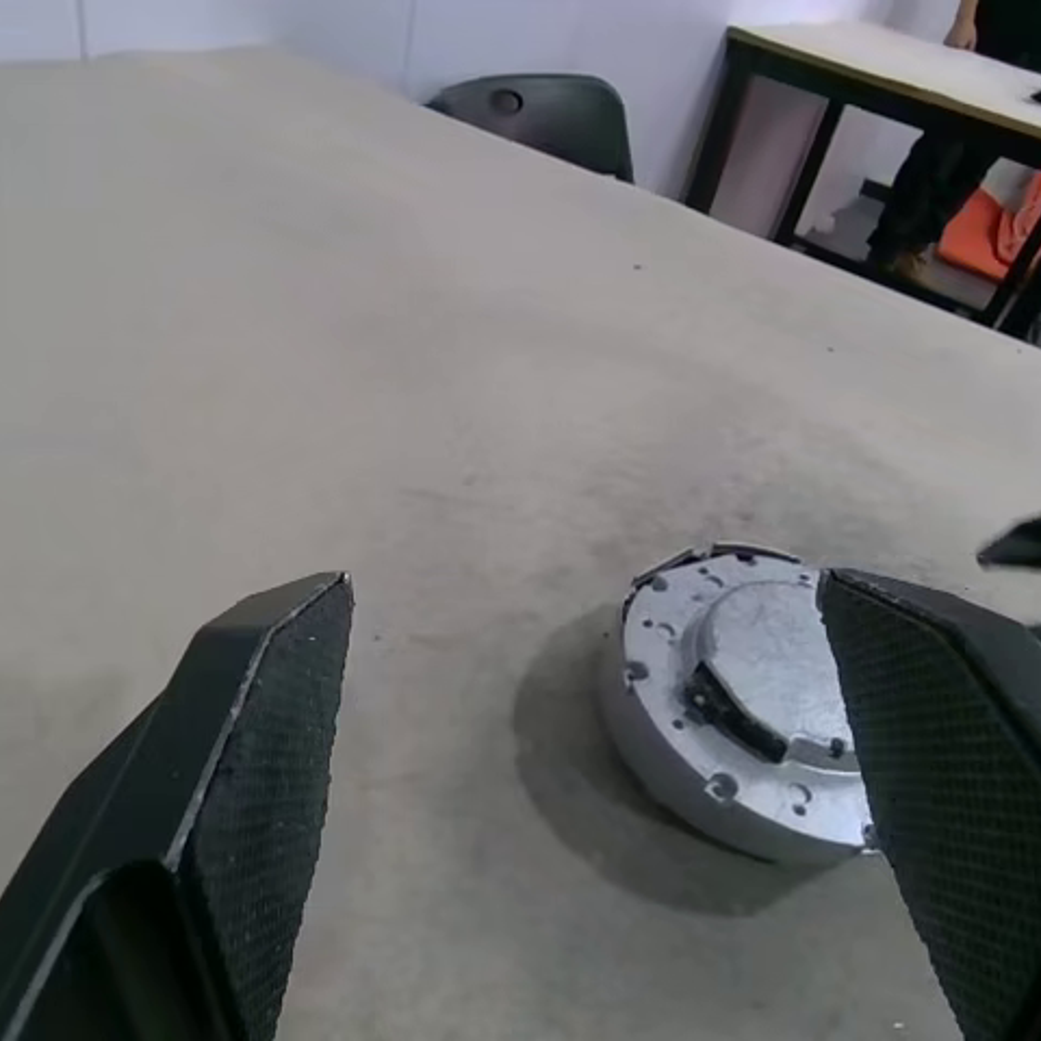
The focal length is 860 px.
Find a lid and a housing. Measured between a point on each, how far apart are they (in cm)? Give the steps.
Lid: at (777, 662), depth: about 19.9 cm
Housing: at (688, 749), depth: about 18.9 cm
Offset across the image: about 2.9 cm
Depth offset = 19.9 - 18.9 = 1.0 cm
Straight-line distance = sqrt(offset across the image^2 + depth offset^2) = sqrt(2.9^2 + 1.0^2) = 3.1 cm
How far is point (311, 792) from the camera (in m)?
0.087
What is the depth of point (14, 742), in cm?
18.5
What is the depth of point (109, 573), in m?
0.229
